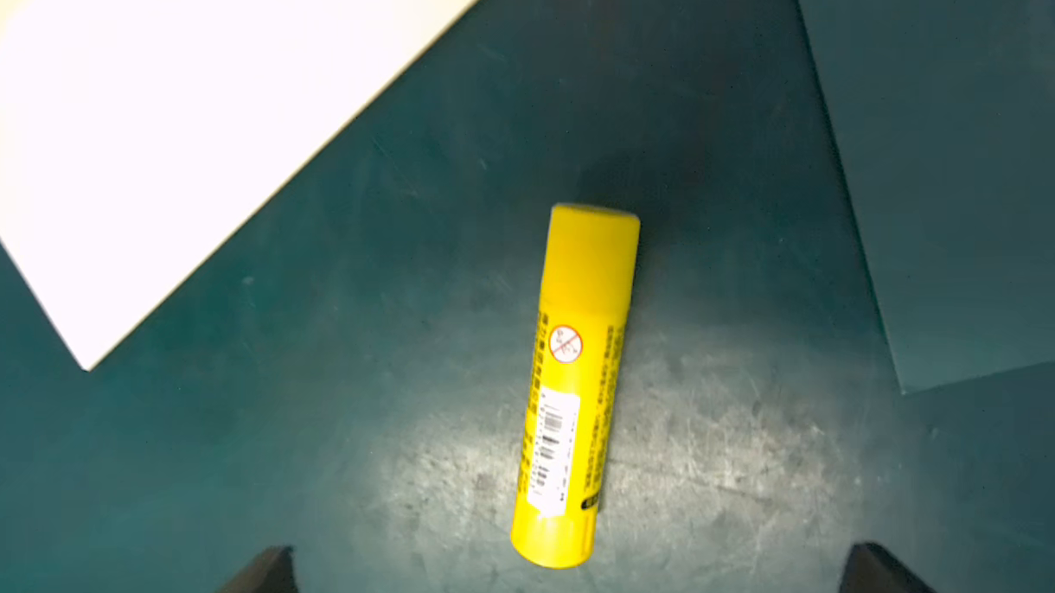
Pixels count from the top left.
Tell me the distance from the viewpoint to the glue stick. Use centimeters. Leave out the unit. 15.9
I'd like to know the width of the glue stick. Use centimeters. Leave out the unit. 2.4
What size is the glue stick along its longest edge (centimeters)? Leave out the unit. 9.8
